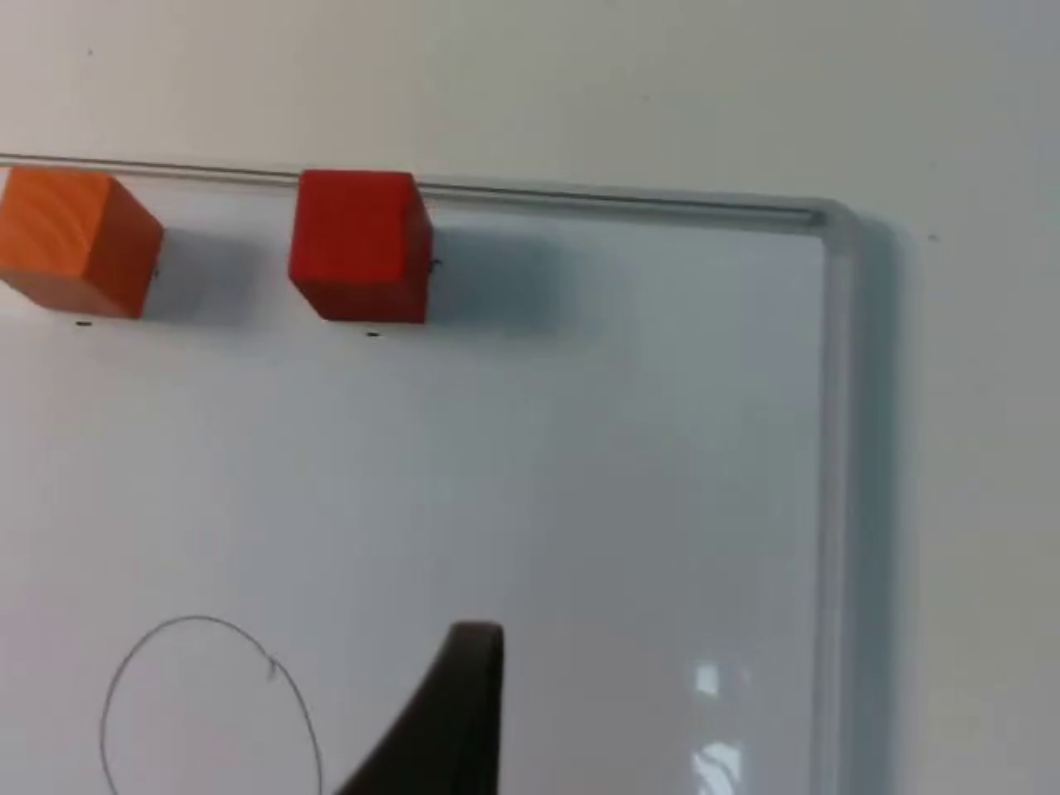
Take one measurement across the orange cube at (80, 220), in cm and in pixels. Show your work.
Real size ≈ 6.7 cm
Edge pixels: (71, 310), (86, 172)
Size in the image = sqrt((86 - 71)^2 + (310 - 172)^2) = 139 px
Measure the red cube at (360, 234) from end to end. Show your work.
Real size ≈ 6.5 cm
Edge pixels: (358, 319), (363, 172)
Size in the image = sqrt((363 - 358)^2 + (319 - 172)^2) = 147 px
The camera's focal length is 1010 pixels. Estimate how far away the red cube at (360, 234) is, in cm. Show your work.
Distance = focal length * real size / size in the image = 1010 * 6.5 / 147 = 44.7 cm
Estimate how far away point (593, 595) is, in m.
0.42
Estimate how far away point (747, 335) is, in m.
0.45
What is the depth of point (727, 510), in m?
0.43
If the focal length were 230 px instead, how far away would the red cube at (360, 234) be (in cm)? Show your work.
Distance = focal length * real size / size in the image = 230 * 6.5 / 147 = 10.2 cm
